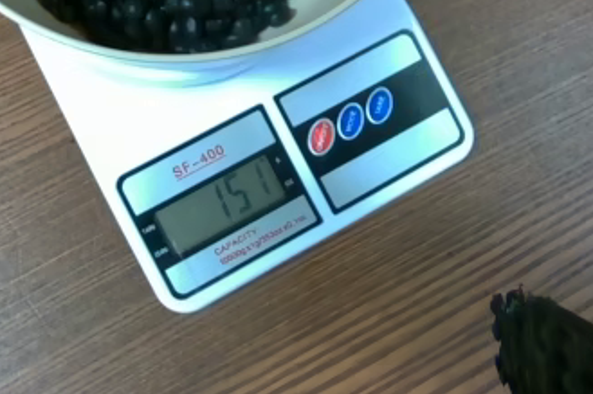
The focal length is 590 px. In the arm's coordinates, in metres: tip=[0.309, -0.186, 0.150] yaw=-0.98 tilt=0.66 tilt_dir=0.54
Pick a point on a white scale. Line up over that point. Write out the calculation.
White scale: at (249, 161)
Where the gripper would land: (223, 270)
Gap right in the image ≈ 0.010 m
Gap up in the image ≈ 0.044 m
Image right, in the arm's axes = (cos(yaw), sin(yaw)) = (cos(-0.98), sin(-0.98)) = (0.557, -0.830)
Image up, in the arm's axes = (-sin(yaw), cos(yaw)) = (0.830, 0.557)
Move = gap right · image right + gap up · image up = 0.010 · (0.557, -0.830) + 0.044 · (0.830, 0.557) = (0.042, 0.016) m
Target = tip + move = (0.309, -0.186) + (0.042, 0.016) = (0.351, -0.170) m
Length of the move = √(0.042² + 0.016²) = 0.045 m
Lined up already (within 0.02 m)? 0.045 ≥ 0.02, so no
